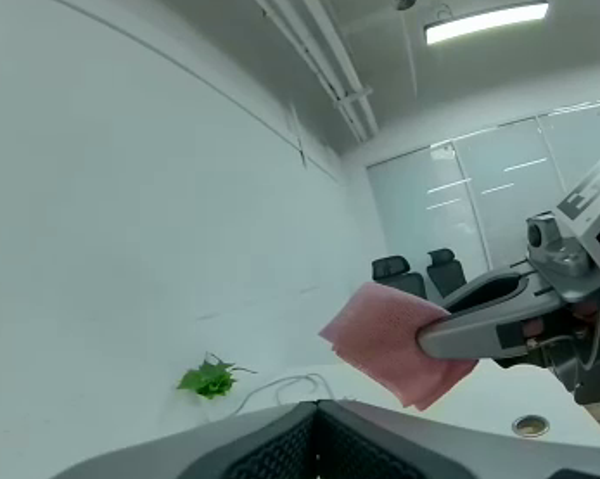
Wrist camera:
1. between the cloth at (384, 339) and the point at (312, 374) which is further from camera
point at (312, 374)
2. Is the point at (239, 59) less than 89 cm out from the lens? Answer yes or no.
no
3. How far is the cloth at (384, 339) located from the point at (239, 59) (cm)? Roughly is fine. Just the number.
192
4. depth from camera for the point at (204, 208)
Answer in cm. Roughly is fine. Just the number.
96
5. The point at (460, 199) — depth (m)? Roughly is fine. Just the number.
2.57
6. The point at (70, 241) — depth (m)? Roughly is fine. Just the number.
0.50
